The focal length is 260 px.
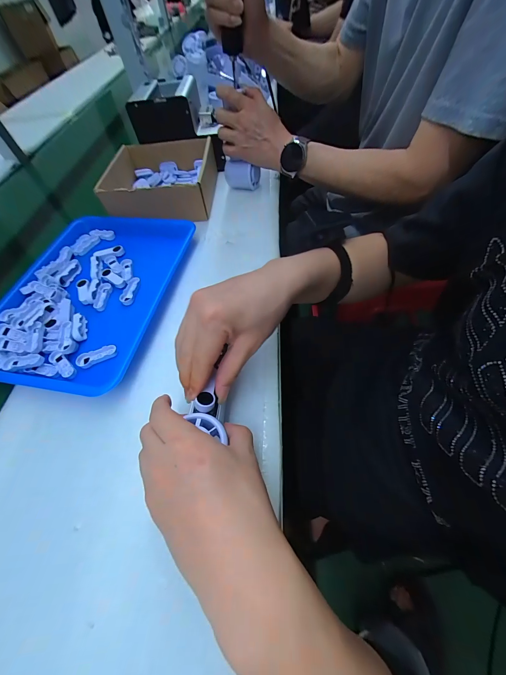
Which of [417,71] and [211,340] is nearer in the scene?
[211,340]

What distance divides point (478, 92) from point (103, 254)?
54.5 cm

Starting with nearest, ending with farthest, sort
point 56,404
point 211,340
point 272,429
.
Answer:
1. point 211,340
2. point 272,429
3. point 56,404

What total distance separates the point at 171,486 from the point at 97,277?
0.377m

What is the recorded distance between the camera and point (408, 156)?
368mm

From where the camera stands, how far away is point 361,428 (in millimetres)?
435

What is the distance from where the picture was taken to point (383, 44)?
417 millimetres

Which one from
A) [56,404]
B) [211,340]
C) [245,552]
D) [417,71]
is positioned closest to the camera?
[245,552]

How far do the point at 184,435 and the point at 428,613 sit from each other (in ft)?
2.995

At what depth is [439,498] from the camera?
29.3 centimetres

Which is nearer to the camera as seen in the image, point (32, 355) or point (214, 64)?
point (32, 355)

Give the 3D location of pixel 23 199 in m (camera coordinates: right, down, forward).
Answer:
(-0.705, -0.424, 0.798)

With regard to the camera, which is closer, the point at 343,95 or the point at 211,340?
the point at 211,340

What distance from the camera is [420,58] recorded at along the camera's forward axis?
1.099 feet

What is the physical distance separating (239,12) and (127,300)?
0.443 meters

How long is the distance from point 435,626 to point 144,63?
150.8 centimetres

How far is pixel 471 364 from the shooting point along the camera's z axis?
0.240 m

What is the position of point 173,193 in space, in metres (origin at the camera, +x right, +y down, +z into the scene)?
(-0.145, -0.261, 0.470)

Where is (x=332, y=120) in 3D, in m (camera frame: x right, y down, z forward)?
(0.284, -0.775, 0.926)

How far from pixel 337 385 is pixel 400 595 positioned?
680 millimetres

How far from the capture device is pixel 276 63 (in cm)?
48.1

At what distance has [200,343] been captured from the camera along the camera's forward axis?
0.222 m

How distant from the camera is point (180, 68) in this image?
3.006 feet
